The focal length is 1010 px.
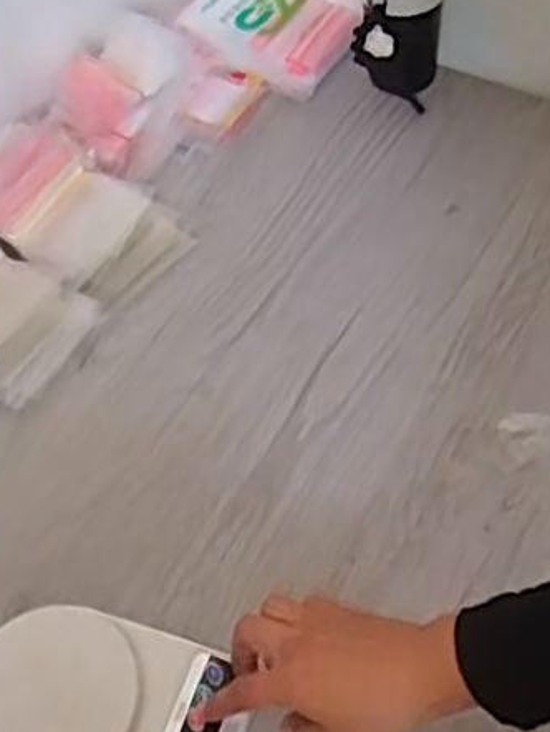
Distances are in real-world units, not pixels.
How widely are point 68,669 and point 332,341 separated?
0.32 m

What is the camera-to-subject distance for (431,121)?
0.99m

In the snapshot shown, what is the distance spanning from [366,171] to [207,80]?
19.5cm

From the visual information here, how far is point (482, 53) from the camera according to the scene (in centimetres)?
100.3

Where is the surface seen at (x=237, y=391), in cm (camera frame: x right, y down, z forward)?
(-3.0, 2.0, 83.1)

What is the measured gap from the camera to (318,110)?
39.41 inches

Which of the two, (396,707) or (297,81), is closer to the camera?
(396,707)

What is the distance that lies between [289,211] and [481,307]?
20.3 cm

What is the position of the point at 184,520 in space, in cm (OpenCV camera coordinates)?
(-6.7, 11.4, 78.1)

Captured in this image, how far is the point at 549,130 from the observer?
984mm

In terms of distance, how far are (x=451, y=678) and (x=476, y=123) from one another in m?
0.60

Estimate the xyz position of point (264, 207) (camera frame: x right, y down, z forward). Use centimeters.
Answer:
(-1.0, -14.8, 94.2)

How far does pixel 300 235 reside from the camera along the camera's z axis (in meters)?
0.91

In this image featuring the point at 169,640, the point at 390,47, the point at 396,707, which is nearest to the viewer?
the point at 396,707

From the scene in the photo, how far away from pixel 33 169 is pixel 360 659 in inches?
20.41

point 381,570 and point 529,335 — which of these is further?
point 529,335

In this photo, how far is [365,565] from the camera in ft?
2.45

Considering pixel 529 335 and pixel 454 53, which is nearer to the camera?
pixel 529 335

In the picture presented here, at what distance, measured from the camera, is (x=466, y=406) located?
807 millimetres

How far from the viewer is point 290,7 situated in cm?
103.6

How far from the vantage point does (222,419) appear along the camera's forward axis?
821 millimetres

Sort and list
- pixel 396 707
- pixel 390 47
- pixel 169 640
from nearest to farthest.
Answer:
pixel 396 707 < pixel 169 640 < pixel 390 47
